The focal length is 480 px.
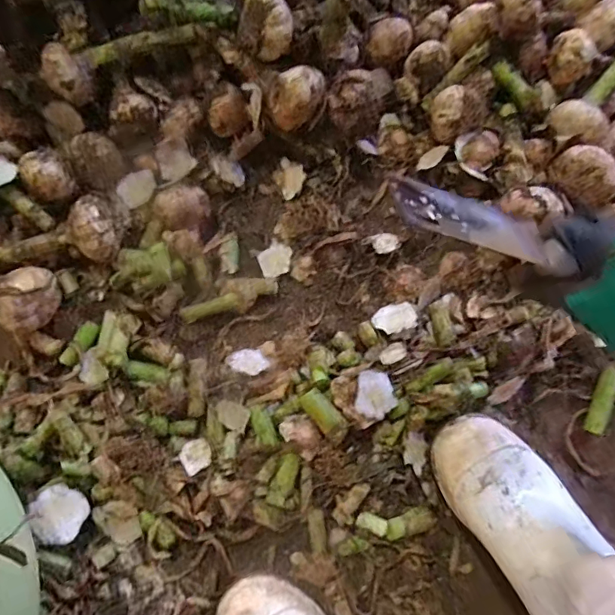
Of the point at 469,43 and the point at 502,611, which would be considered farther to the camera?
the point at 469,43

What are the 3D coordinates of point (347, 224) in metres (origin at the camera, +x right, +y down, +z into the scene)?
(0.044, -0.090, 0.519)

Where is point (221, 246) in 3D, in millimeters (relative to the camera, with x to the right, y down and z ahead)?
(-91, -64, 505)

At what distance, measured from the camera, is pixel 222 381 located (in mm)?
489

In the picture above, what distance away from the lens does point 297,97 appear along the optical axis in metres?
0.468

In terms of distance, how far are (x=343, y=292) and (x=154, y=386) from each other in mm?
215

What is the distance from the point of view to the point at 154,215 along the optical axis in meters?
0.499

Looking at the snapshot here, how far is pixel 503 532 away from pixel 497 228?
266mm

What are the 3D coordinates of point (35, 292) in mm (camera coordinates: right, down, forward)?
(-263, -15, 459)

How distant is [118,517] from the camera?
18.25 inches

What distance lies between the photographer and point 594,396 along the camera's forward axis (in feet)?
1.596

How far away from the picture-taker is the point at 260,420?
17.97 inches

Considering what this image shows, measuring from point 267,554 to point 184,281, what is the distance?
289 millimetres

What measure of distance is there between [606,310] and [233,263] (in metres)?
0.340

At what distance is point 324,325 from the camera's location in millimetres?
498

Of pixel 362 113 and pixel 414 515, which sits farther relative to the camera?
pixel 362 113

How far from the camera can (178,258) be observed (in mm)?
500

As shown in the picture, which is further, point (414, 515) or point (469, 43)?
point (469, 43)

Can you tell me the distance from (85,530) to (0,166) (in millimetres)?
378

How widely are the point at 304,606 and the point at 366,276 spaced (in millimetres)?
321

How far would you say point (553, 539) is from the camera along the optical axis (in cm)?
38.9
